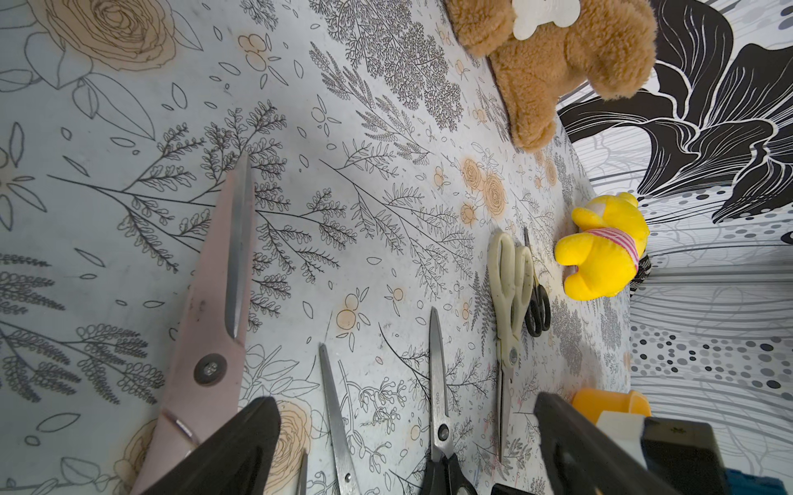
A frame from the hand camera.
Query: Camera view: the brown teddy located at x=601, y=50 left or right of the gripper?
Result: Right.
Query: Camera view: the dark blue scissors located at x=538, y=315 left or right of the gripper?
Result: Right.
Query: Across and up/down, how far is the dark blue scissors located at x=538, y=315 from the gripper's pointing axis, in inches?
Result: 6.2 inches to the right and 4.7 inches down.
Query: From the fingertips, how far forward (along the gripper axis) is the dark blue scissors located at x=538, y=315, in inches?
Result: 7.5 inches.
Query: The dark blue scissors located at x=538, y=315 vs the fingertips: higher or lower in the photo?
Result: Higher.
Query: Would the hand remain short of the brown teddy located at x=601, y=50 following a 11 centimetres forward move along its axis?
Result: Yes.
